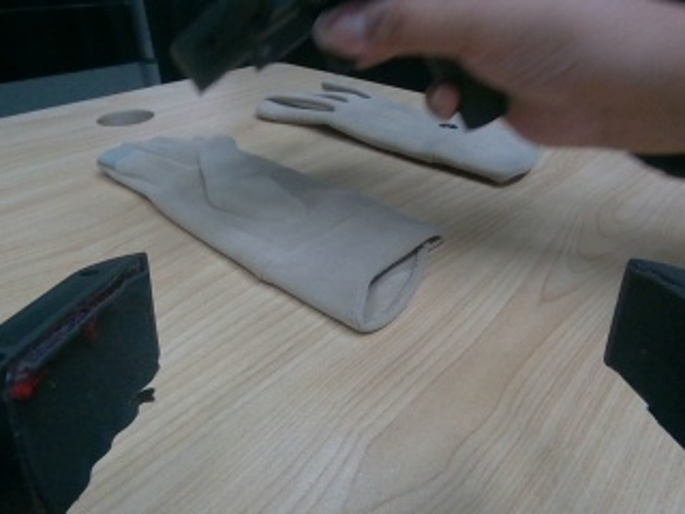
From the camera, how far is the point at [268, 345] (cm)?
Depth: 18.1 cm.

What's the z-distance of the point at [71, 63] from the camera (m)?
About 1.412 m from the camera.

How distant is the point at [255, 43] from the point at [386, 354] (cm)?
approx 13.9 cm

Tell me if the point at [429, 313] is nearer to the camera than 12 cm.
No

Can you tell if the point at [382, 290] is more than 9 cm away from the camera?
Yes

